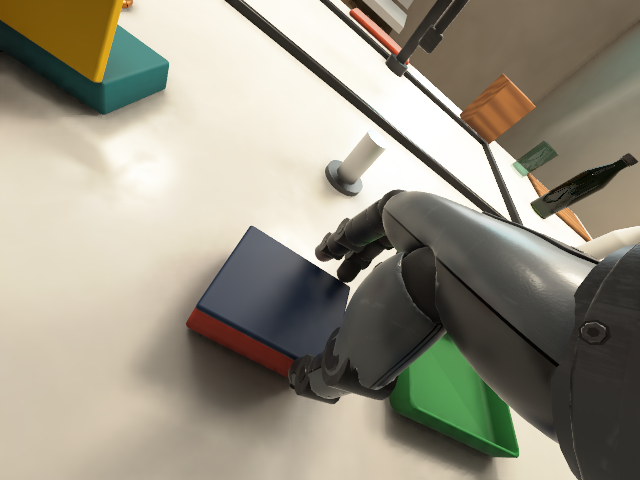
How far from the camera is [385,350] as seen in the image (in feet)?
0.289

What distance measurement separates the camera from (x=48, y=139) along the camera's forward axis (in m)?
0.189

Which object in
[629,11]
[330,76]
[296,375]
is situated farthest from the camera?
[629,11]

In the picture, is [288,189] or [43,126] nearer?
[43,126]

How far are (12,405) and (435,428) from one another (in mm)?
266

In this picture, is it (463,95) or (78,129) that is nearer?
(78,129)

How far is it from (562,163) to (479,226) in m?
2.878

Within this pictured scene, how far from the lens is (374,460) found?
0.629ft

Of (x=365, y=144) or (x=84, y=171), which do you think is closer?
(x=84, y=171)

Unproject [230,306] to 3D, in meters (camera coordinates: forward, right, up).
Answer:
(0.154, -0.051, -0.038)

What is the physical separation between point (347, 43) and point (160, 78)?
0.672 m

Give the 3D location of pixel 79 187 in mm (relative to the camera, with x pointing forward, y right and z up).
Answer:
(183, -162, 35)

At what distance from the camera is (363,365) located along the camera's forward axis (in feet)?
0.308

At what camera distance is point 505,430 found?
25.2 centimetres

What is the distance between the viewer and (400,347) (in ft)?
0.282

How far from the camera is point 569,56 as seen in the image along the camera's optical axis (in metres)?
2.574

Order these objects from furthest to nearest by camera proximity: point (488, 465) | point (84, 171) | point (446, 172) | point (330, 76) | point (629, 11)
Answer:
1. point (629, 11)
2. point (446, 172)
3. point (330, 76)
4. point (488, 465)
5. point (84, 171)

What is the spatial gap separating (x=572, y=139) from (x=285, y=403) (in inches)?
120.08

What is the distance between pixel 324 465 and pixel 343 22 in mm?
1086

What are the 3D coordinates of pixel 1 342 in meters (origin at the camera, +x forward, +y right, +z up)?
(0.128, -0.150, -0.048)

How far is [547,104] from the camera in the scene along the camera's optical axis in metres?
2.714

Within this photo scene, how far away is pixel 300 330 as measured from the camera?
16.9 cm

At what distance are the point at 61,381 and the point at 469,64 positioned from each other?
3.664 m
